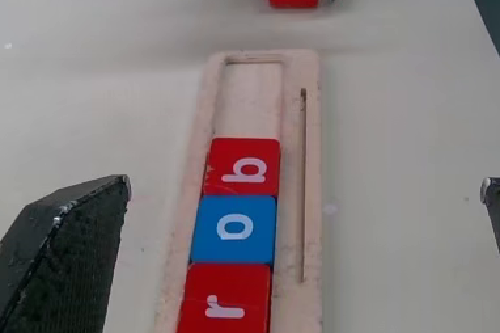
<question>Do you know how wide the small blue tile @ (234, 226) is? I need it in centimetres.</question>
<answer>3.1 cm, roughly.</answer>
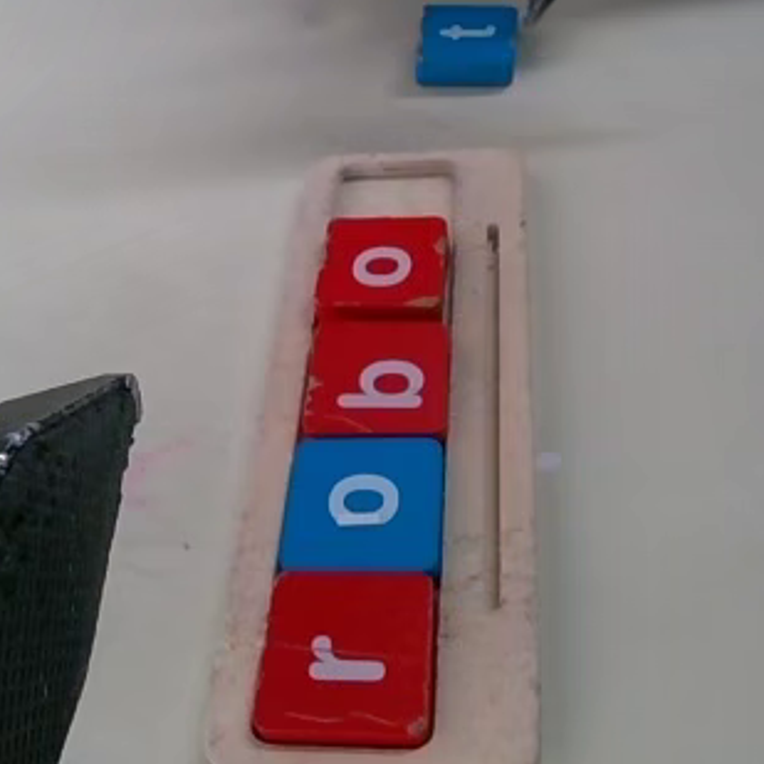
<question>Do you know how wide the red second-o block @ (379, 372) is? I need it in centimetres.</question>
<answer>3.1 cm, roughly.</answer>
